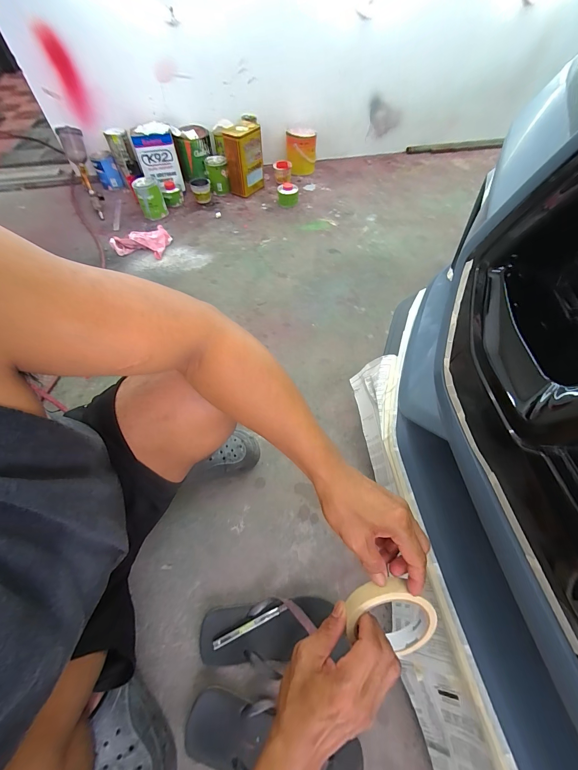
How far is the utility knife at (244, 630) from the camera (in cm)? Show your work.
Edge pixels: (212, 647), (284, 606)
Real size across the view ≈ 15.1 cm
Size in pixels = √((284 - 212)² + (647 - 606)²) = 83 px
Focal length ≈ 290 px
Distance from the camera = focal length · real size / size in pixels = 290 · 15.1 / 83 = 52.8 cm
